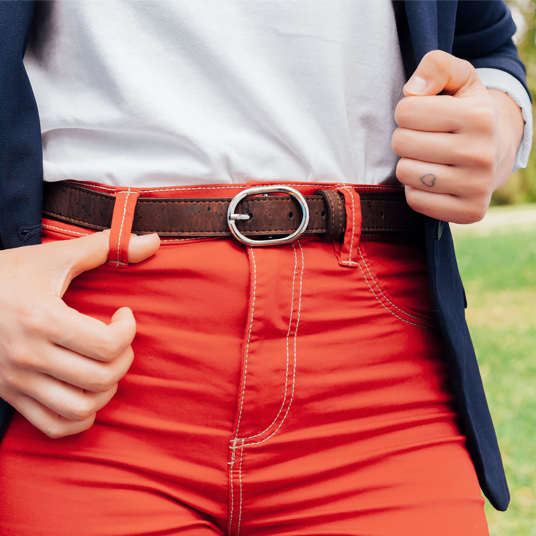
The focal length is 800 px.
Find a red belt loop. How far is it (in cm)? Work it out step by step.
Pixel: (351, 226)
Edge pixels: (350, 267), (351, 186)
Apparent size = √((351 - 350)² + (267 - 186)²) = 81 px
Real size ≈ 5.4 cm
Distance = focal length · real size / apparent size = 800 · 5.4 / 81 = 53.3 cm
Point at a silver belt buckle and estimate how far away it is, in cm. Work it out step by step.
Pixel: (246, 216)
Edge pixels: (227, 219), (307, 210)
Apparent size = √((307 - 227)² + (219 - 210)²) = 81 px
Real size ≈ 5.3 cm
Distance = focal length · real size / apparent size = 800 · 5.3 / 81 = 52.3 cm
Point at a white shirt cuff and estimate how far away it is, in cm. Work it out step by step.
Pixel: (519, 100)
Edge pixels: (496, 68), (528, 161)
Apparent size = √((528 - 496)² + (161 - 68)²) = 98 px
Real size ≈ 7.5 cm
Distance = focal length · real size / apparent size = 800 · 7.5 / 98 = 61.2 cm
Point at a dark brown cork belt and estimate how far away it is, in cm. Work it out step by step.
Pixel: (217, 208)
Edge pixels: (42, 208), (421, 216)
Apparent size = √((421 - 42)² + (216 - 208)²) = 379 px
Real size ≈ 24.9 cm
Distance = focal length · real size / apparent size = 800 · 24.9 / 379 = 52.6 cm
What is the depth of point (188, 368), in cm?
52.0
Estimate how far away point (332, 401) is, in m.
0.532
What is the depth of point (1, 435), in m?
0.522
